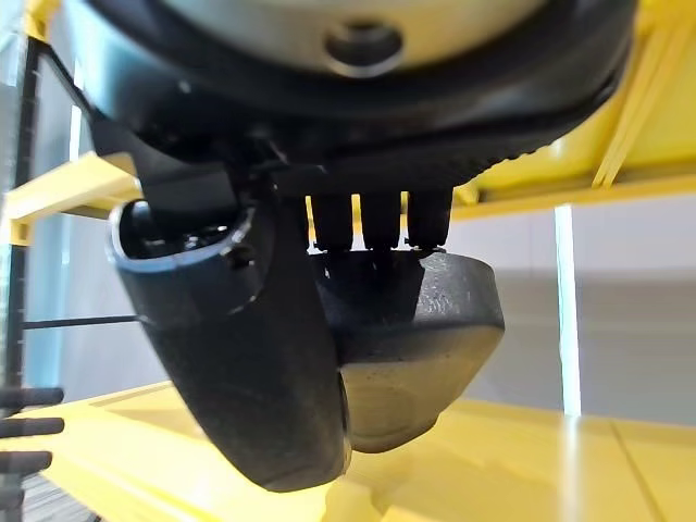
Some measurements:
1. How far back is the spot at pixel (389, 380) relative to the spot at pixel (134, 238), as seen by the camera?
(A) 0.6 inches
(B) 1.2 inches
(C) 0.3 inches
(B)
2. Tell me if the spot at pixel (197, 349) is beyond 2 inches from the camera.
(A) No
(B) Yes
(B)
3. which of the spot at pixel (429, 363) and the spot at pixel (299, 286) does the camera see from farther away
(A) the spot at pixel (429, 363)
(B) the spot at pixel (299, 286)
(A)
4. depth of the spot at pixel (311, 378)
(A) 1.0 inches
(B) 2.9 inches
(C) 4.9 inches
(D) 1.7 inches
(B)
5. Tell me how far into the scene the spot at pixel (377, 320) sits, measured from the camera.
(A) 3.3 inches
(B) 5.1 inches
(A)
